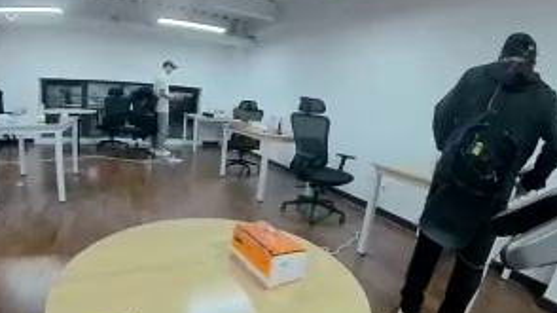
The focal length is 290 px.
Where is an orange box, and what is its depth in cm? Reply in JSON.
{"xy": [271, 251], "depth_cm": 51.8}
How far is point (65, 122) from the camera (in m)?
2.61
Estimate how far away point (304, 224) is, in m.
2.75
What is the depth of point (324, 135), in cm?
311.0
